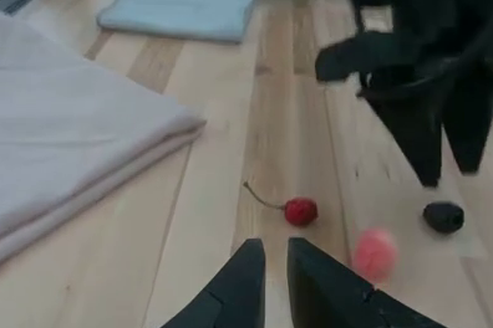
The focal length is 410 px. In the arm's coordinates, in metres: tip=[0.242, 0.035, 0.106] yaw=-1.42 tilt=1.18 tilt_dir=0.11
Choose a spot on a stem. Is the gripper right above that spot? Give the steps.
Stem: at (248, 186)
Spot straight below the gripper: below the picture
Error right in the picture: about 0.008 m
Error up in the picture: about 0.155 m
Picture right, in the arm's axes = (cos(yaw), sin(yaw)) = (cos(-1.42), sin(-1.42)) = (0.150, -0.989)
Picture up, in the arm's axes = (-sin(yaw), cos(yaw)) = (0.989, 0.150)
Move = error right * picture right + error up * picture up = 0.008 * (0.150, -0.989) + 0.155 * (0.989, 0.150) = (0.154, 0.015) m
Target = tip + move = (0.242, 0.035) + (0.154, 0.015) = (0.396, 0.050) m
Distance to move = sqrt(0.154^2 + 0.015^2) = 0.155 m
Lined up (within 0.02 m)? 0.155 >= 0.02, so no
